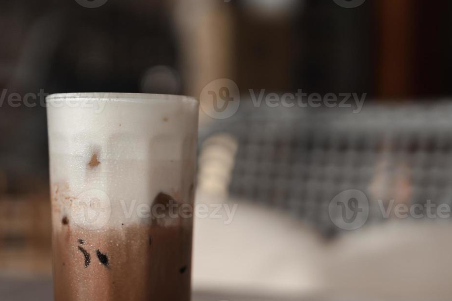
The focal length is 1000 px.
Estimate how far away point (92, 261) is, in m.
0.494
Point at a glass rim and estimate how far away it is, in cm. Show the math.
Pixel: (121, 96)
Edge pixels: (46, 96), (197, 101)
Apparent size = sqrt((197 - 46)^2 + (101 - 96)^2) = 151 px
Actual size ≈ 7.3 cm
Distance from the camera = focal length * actual size / apparent size = 1000 * 7.3 / 151 = 48.3 cm
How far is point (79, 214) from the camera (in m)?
0.494
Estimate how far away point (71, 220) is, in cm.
49.7
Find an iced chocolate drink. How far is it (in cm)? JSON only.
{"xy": [121, 237], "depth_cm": 49.2}
